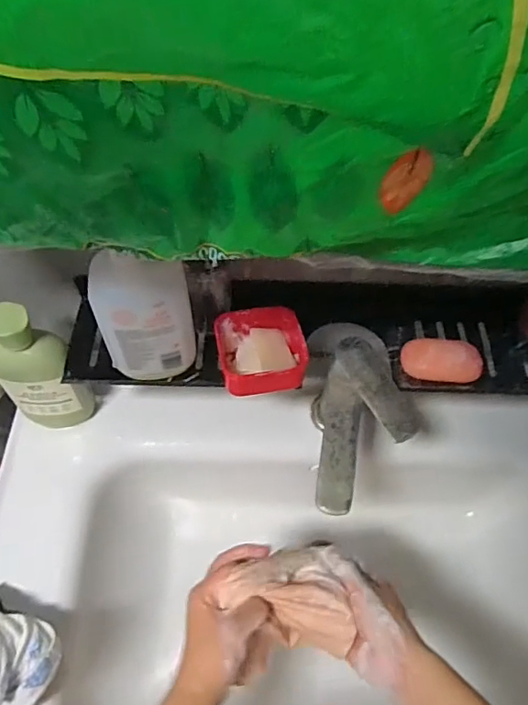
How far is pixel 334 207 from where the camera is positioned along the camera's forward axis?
10.56 inches

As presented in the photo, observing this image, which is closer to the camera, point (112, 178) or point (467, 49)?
point (467, 49)

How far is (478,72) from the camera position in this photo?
0.195 m

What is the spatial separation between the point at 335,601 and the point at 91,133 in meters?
0.415

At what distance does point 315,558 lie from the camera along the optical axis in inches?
19.70

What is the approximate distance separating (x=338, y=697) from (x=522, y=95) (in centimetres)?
65.9

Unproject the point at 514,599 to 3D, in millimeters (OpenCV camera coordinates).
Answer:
(326, 321, 688)

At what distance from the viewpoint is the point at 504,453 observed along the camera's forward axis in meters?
0.710

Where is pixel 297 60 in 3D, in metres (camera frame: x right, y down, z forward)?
(0.012, -0.103, 0.188)

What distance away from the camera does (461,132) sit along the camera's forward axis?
8.72 inches

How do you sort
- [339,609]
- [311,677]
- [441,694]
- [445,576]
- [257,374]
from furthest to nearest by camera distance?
[445,576] → [311,677] → [257,374] → [339,609] → [441,694]

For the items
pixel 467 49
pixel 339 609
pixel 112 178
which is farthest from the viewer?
pixel 339 609

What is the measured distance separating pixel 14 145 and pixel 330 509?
41.1 cm

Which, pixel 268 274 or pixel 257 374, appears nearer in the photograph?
pixel 257 374

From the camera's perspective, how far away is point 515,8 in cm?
17.6

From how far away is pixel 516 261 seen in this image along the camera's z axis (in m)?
0.335

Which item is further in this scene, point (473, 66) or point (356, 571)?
point (356, 571)

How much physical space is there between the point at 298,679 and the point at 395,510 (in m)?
0.262

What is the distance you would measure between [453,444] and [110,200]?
0.618 m

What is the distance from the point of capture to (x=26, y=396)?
23.65 inches

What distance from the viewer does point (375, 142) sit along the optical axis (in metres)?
0.224

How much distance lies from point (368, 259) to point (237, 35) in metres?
0.195

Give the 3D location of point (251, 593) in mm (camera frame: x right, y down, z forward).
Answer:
(-11, 206, 453)
